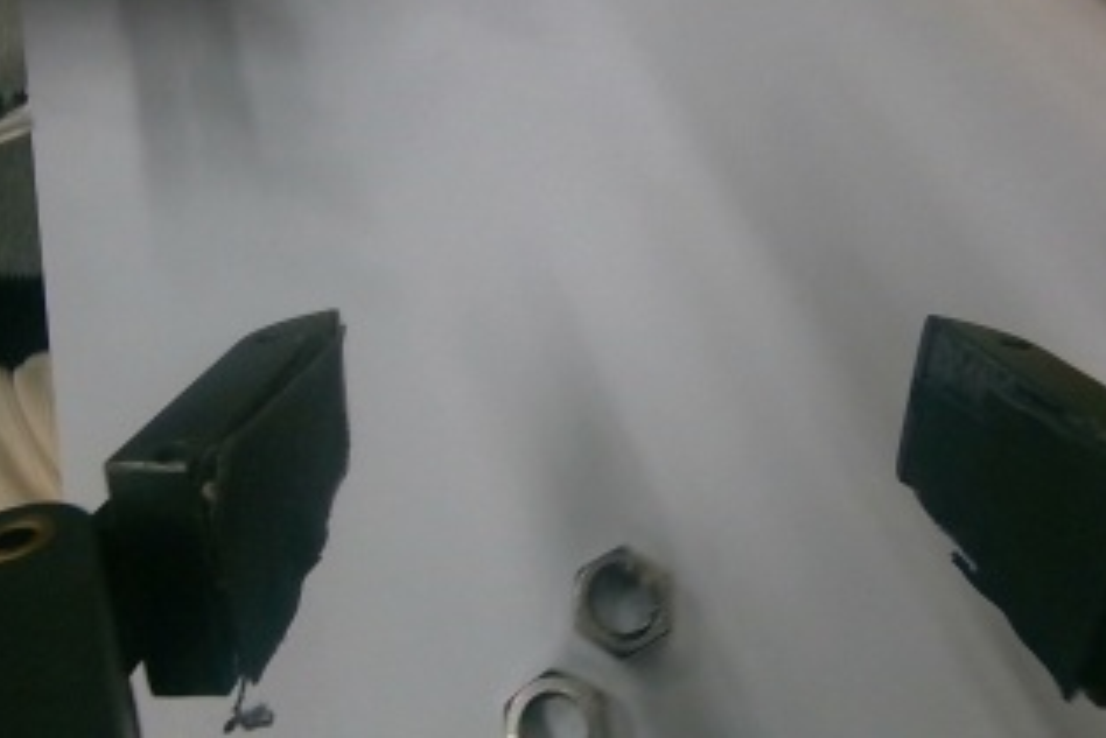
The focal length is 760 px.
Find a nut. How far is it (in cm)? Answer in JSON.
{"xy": [624, 585], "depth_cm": 16.4}
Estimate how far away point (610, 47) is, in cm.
24.2
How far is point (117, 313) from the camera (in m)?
0.22
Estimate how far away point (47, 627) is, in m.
0.05
